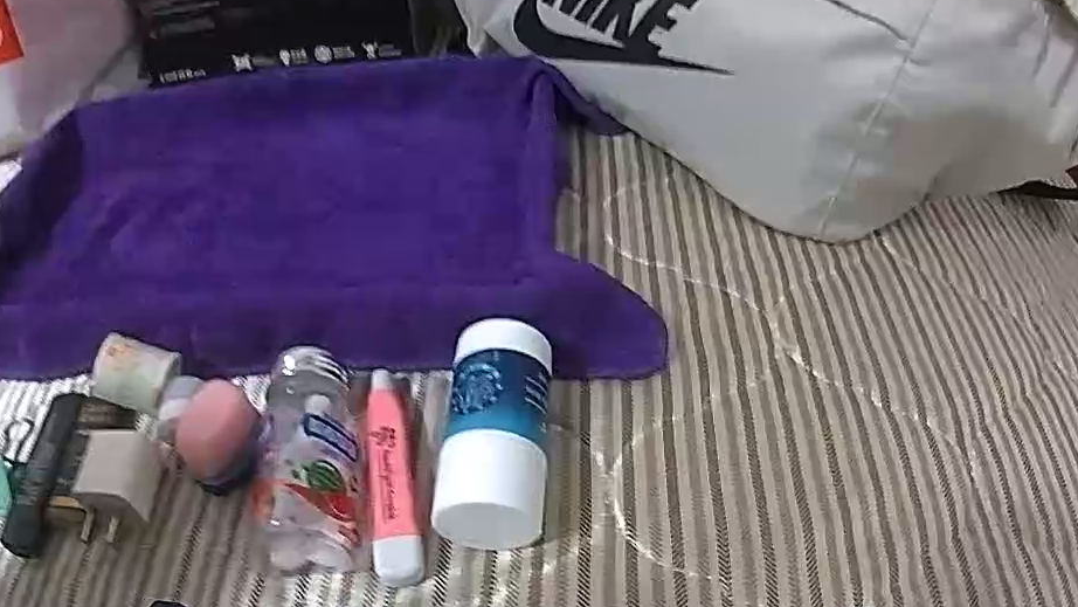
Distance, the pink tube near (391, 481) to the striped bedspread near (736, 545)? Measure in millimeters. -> 121 millimeters.
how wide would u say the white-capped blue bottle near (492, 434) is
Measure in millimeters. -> 34 millimeters.
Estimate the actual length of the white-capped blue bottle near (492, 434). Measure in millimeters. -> 80 millimeters.
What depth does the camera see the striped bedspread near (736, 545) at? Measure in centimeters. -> 24 centimeters.
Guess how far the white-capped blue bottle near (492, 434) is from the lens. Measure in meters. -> 0.23 meters.
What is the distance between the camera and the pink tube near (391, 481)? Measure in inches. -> 10 inches.
